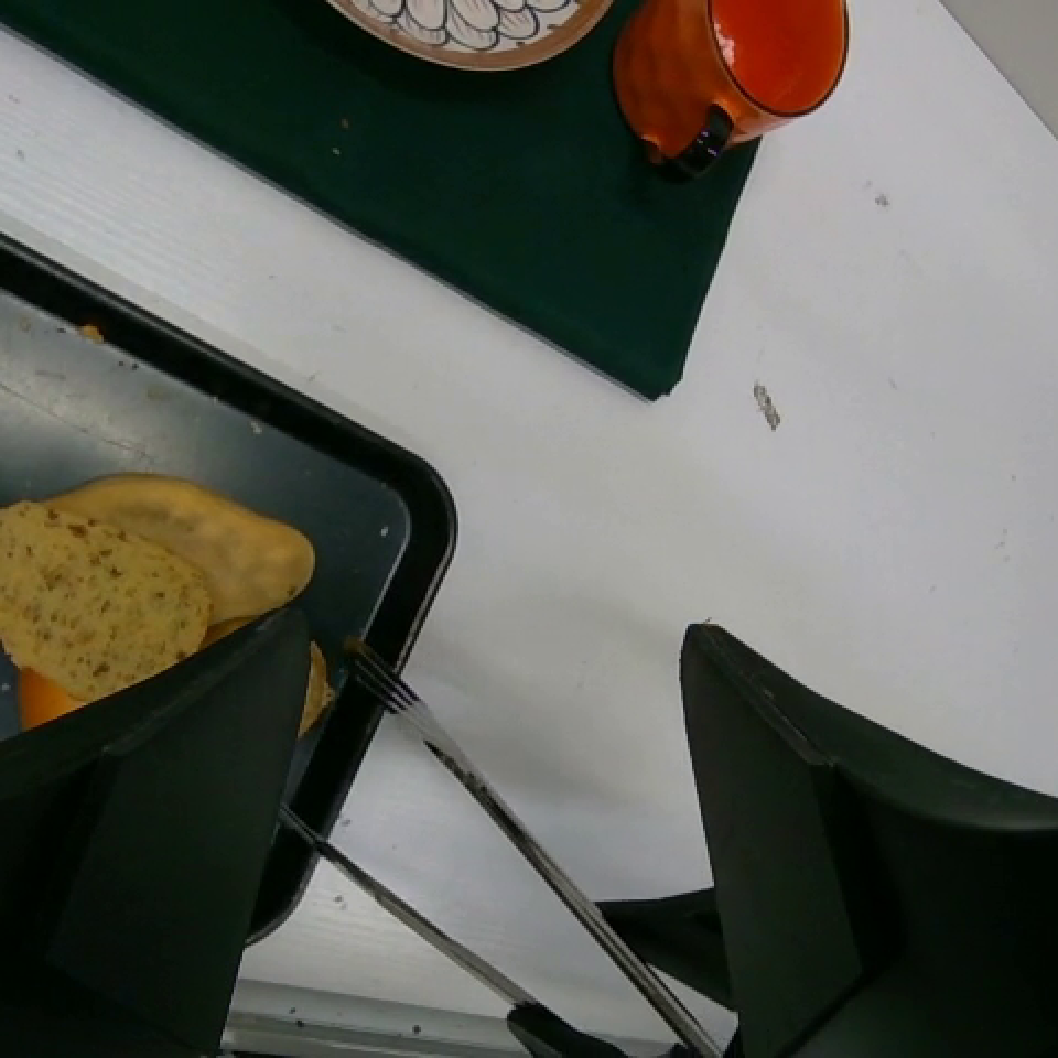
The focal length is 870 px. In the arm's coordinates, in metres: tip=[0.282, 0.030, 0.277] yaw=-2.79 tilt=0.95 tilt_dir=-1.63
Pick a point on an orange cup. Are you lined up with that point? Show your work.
Orange cup: at (713, 76)
Where the gripper would land, going straight down: (238, 554)
Offset right in the picture ≈ 0.200 m
Offset up in the picture ≈ 0.215 m
Picture right, in the arm's axes = (cos(yaw), sin(yaw)) = (cos(-2.79), sin(-2.79)) = (-0.939, -0.344)
Picture up, in the arm's axes = (-sin(yaw), cos(yaw)) = (0.344, -0.939)
Move = offset right × picture right + offset up × picture up = 0.200 × (-0.939, -0.344) + 0.215 × (0.344, -0.939) = (-0.114, -0.271) m
New position = tip + move = (0.282, 0.030) + (-0.114, -0.271) = (0.168, -0.241) m
Distance to move = √((-0.114)² + (-0.271)²) = 0.294 m
Lined up (within 0.02 m)? 0.294 ≥ 0.02, so no
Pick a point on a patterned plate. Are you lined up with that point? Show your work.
Patterned plate: at (472, 34)
Where the gripper would land, going straight down: (238, 554)
Offset right in the picture ≈ 0.107 m
Offset up in the picture ≈ 0.237 m
Picture right, in the arm's axes = (cos(yaw), sin(yaw)) = (cos(-2.79), sin(-2.79)) = (-0.939, -0.344)
Picture up, in the arm's axes = (-sin(yaw), cos(yaw)) = (0.344, -0.939)
Move = offset right × picture right + offset up × picture up = 0.107 × (-0.939, -0.344) + 0.237 × (0.344, -0.939) = (-0.019, -0.259) m
New position = tip + move = (0.282, 0.030) + (-0.019, -0.259) = (0.263, -0.229) m
Distance to move = √((-0.019)² + (-0.259)²) = 0.260 m
Lined up (within 0.02 m)? 0.260 ≥ 0.02, so no
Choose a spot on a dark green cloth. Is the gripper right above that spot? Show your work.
Dark green cloth: at (508, 181)
Where the gripper would land, going straight down: (238, 554)
Offset right in the picture ≈ 0.133 m
Offset up in the picture ≈ 0.178 m
Picture right, in the arm's axes = (cos(yaw), sin(yaw)) = (cos(-2.79), sin(-2.79)) = (-0.939, -0.344)
Picture up, in the arm's axes = (-sin(yaw), cos(yaw)) = (0.344, -0.939)
Move = offset right × picture right + offset up × picture up = 0.133 × (-0.939, -0.344) + 0.178 × (0.344, -0.939) = (-0.064, -0.213) m
New position = tip + move = (0.282, 0.030) + (-0.064, -0.213) = (0.218, -0.183) m
Distance to move = √((-0.064)² + (-0.213)²) = 0.222 m
Lined up (within 0.02 m)? 0.222 ≥ 0.02, so no
